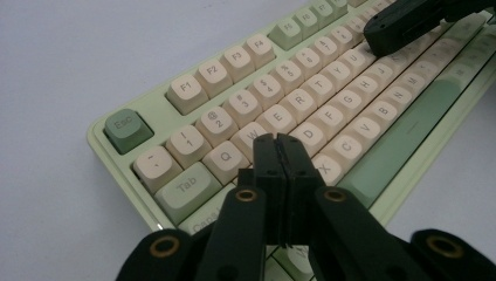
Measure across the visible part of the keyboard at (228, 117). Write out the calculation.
Physical size ~ 23.6 cm
Opposite edges: (92, 125), (472, 105)
Apparent size = sqrt((472 - 92)**2 + (125 - 105)**2) = 381 px
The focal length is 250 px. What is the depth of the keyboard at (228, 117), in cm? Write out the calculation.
Distance = focal length * physical size / apparent size = 250 * 23.6 / 381 = 15.5 cm
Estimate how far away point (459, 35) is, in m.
0.194
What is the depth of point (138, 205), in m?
0.118
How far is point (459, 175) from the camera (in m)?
0.162
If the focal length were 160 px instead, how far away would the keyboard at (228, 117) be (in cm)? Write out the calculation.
Distance = focal length * physical size / apparent size = 160 * 23.6 / 381 = 9.9 cm
